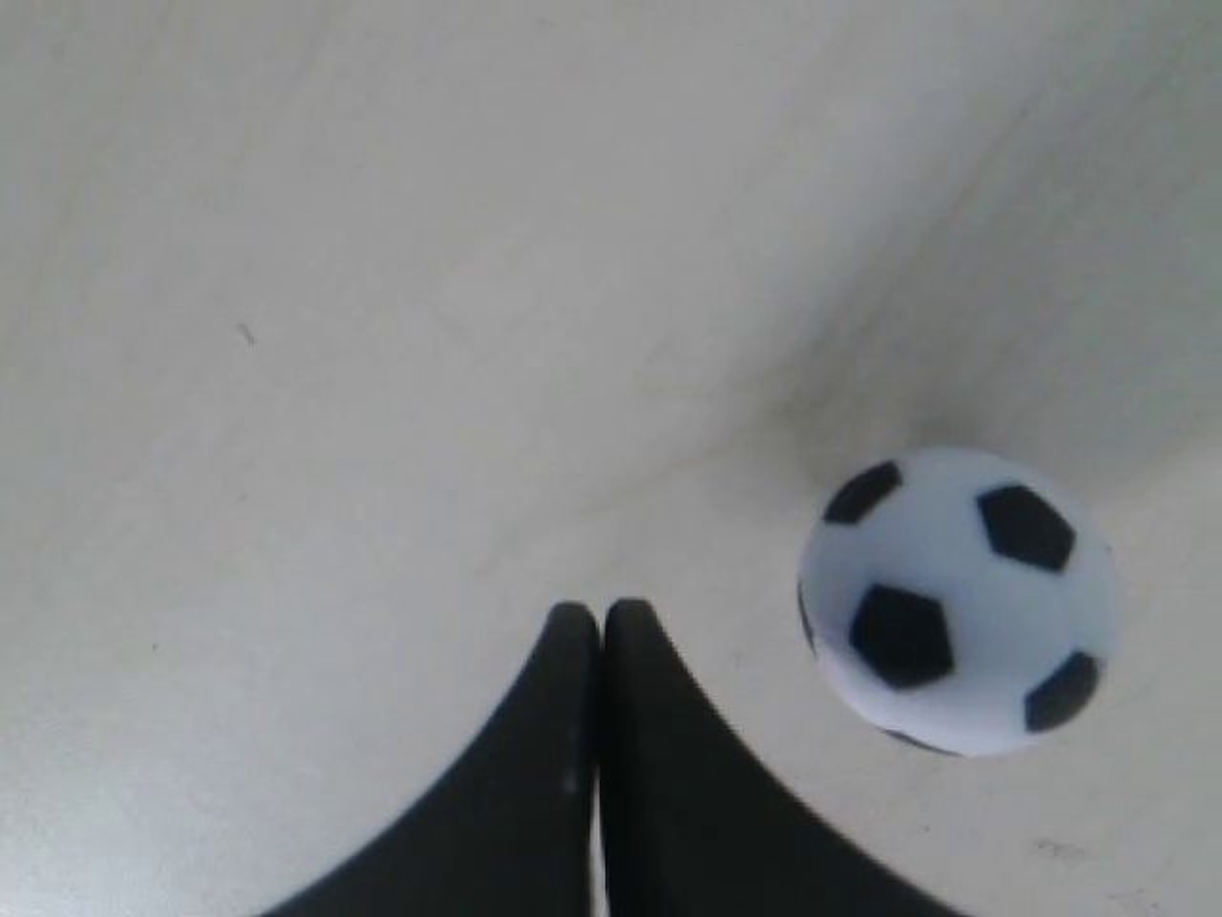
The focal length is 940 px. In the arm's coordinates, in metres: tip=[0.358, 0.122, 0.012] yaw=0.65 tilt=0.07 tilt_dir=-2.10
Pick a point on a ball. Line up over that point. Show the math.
Ball: at (961, 583)
Where the gripper would land: (612, 588)
Offset right in the image ≈ 0.038 m
Offset up in the image ≈ 0.023 m
Image right, in the arm's axes = (cos(yaw), sin(yaw)) = (cos(0.65), sin(0.65)) = (0.796, 0.605)
Image up, in the arm's axes = (-sin(yaw), cos(yaw)) = (-0.605, 0.796)
Move = offset right * image right + offset up * image up = 0.038 * (0.796, 0.605) + 0.023 * (-0.605, 0.796) = (0.016, 0.041) m
Goal = tip + move = (0.358, 0.122) + (0.016, 0.041) = (0.374, 0.163) m
Length of the move = sqrt(0.016^2 + 0.041^2) = 0.044 m
Lined up to begin with (within 0.02 m)? 0.044 >= 0.02, so no
